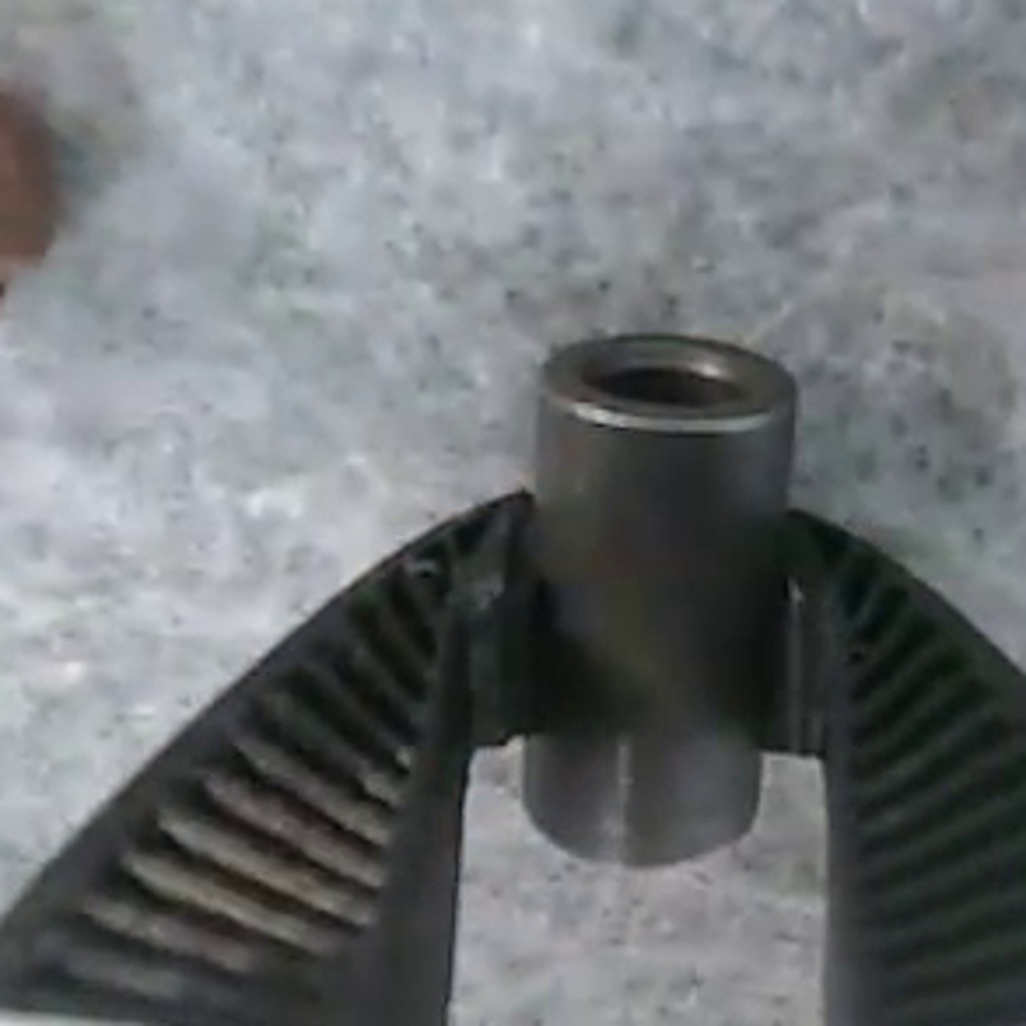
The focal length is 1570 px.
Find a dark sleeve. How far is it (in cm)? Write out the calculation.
Pixel: (660, 456)
Edge pixels: (657, 863), (663, 334)
Apparent size = √((663 - 657)² + (863 - 334)²) = 529 px
True size ≈ 3.9 cm
Depth = focal length · true size / apparent size = 1570 · 3.9 / 529 = 11.6 cm
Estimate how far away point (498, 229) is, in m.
0.120
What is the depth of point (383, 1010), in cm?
8.1
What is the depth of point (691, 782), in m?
0.114
